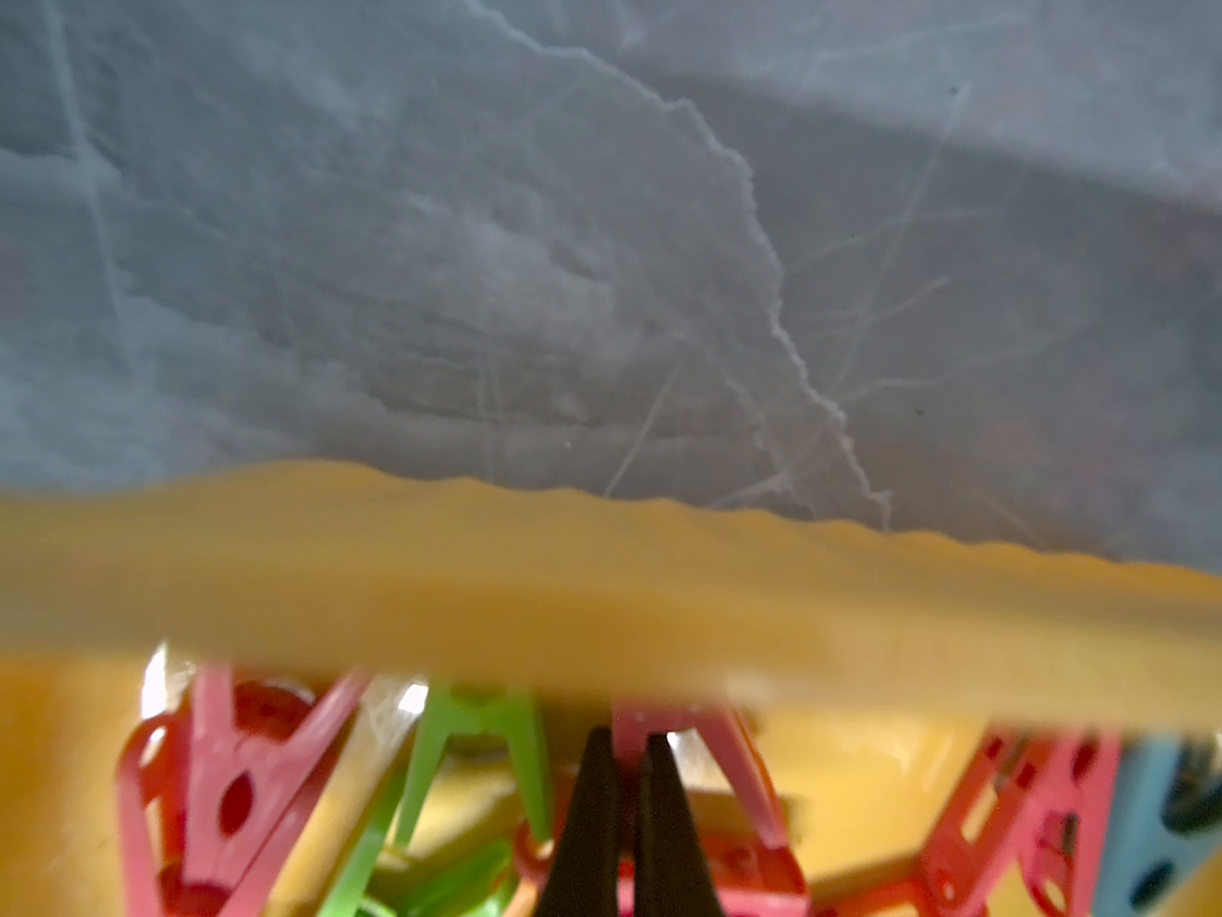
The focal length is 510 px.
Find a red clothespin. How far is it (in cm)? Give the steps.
Position in the image: (239, 769)
Edge pixels: (125, 748), (307, 819)
Span in pixels = √((307 - 125)² + (819 - 748)²) = 195 px
Real span ≈ 3.1 cm
Depth = focal length · real span / span in pixels = 510 · 3.1 / 195 = 8.1 cm
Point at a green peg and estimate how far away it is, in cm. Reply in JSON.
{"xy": [503, 714], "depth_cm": 8.8}
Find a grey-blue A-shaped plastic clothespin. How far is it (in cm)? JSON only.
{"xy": [1171, 826], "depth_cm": 9.5}
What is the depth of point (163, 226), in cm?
7.8
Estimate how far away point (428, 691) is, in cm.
8.8
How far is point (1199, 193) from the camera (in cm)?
9.6
